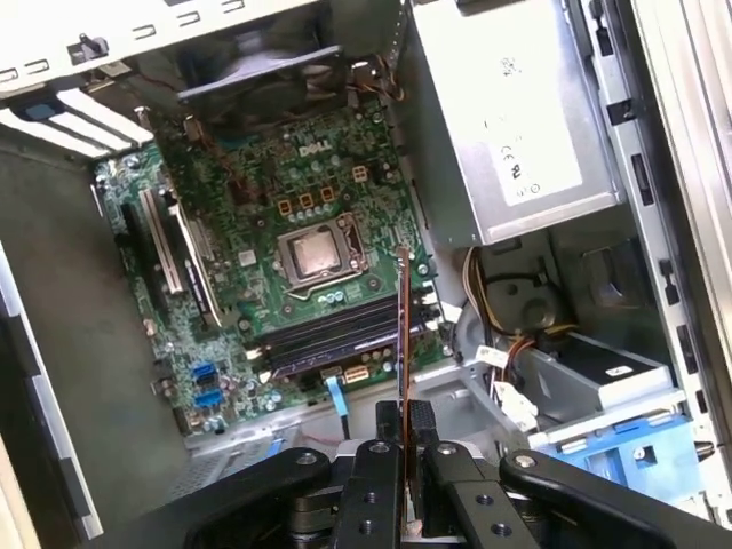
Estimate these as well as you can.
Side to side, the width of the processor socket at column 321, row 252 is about 46 millimeters.
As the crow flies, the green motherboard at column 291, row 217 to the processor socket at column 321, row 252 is 37 millimeters.
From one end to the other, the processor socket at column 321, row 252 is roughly 67 millimeters.
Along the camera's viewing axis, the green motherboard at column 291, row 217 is 369 millimeters out.
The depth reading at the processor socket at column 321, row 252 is 374 millimeters.
